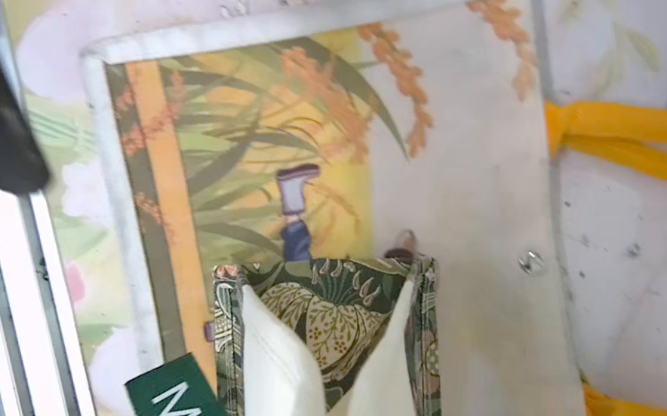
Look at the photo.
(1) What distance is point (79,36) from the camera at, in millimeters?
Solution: Measured from the camera, point (79,36) is 321 mm away.
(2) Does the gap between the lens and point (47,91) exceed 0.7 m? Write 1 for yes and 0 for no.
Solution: 0
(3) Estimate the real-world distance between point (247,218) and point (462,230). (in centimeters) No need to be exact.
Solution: Measured in 3D, the distance from point (247,218) to point (462,230) is 13 cm.
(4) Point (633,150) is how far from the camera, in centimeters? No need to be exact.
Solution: The depth of point (633,150) is 28 cm.
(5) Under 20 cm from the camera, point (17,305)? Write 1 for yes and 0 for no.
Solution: 0
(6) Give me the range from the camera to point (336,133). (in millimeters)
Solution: Looking through the camera, point (336,133) is about 297 mm away.
